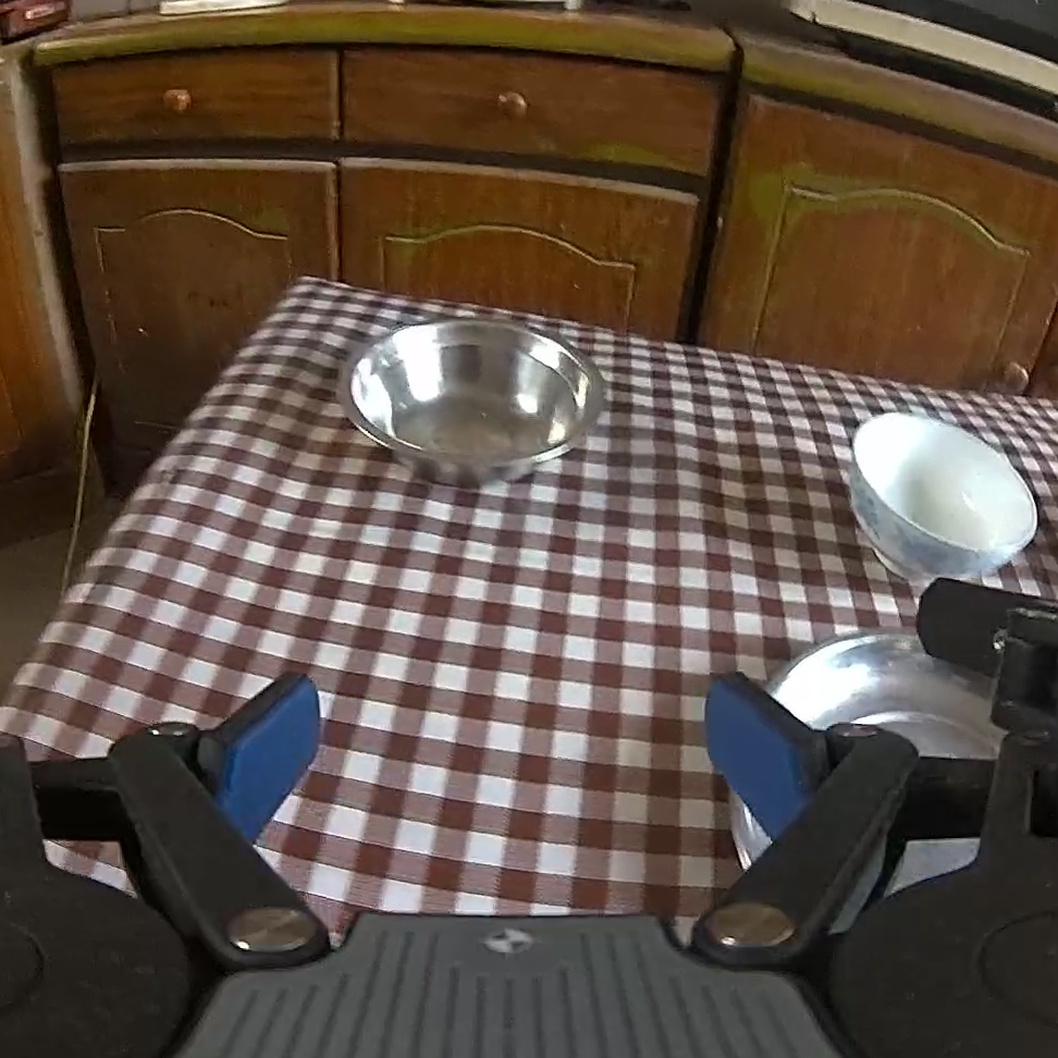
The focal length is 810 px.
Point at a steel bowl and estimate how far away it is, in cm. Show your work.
Position in the image: (466, 401)
Endpoints: (343, 400), (603, 400)
Size in the image = 603 - 343 = 260 px
True size ≈ 16.4 cm
Depth = focal length · true size / size in the image = 810 · 16.4 / 260 = 51.1 cm
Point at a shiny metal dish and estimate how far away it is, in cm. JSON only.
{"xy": [877, 680], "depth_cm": 38.5}
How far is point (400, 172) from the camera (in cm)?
76.8
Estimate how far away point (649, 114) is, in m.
0.694
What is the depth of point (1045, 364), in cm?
73.6
